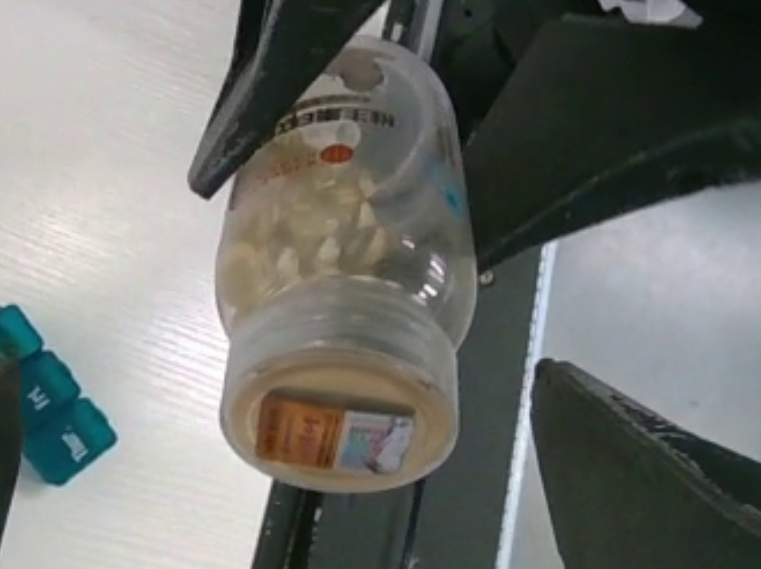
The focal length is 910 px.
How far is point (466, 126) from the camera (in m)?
0.581
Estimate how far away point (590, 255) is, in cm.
62.1
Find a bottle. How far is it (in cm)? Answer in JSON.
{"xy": [343, 278], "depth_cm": 15.0}
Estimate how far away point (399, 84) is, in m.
0.191
